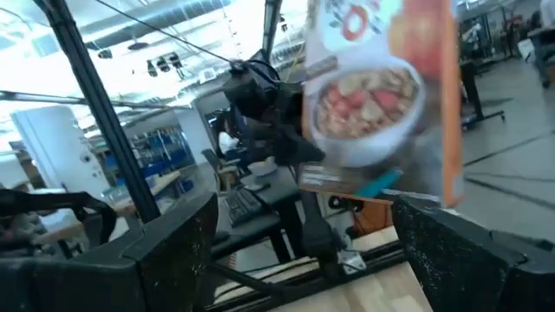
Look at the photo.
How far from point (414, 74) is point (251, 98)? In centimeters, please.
Approx. 25.0 centimeters.
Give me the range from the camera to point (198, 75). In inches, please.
Approx. 203.1 inches.
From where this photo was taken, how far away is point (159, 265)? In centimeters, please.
Approx. 6.6 centimeters.
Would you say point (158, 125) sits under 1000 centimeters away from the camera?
Yes.
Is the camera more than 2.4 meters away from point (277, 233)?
No.
